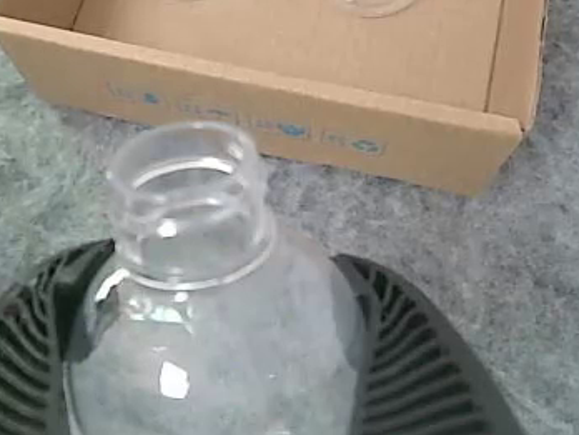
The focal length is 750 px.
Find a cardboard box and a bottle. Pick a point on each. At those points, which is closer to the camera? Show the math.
Cardboard box: pixel (280, 45), depth ≈ 27.8 cm
Bottle: pixel (217, 337), depth ≈ 11.2 cm
Compare the depths: 11.2 < 27.8
Closer: bottle
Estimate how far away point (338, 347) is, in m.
0.11
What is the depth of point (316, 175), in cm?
25.8
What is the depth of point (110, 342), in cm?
11.4
